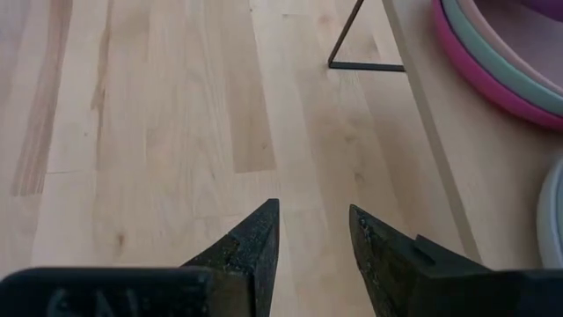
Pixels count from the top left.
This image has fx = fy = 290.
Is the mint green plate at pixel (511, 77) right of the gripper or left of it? Right, no doubt.
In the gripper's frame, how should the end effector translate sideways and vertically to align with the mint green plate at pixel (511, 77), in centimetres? Go 14.4 centimetres right and 4.1 centimetres up.
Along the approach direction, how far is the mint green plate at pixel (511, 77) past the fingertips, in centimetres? About 10.4 centimetres, forward only.
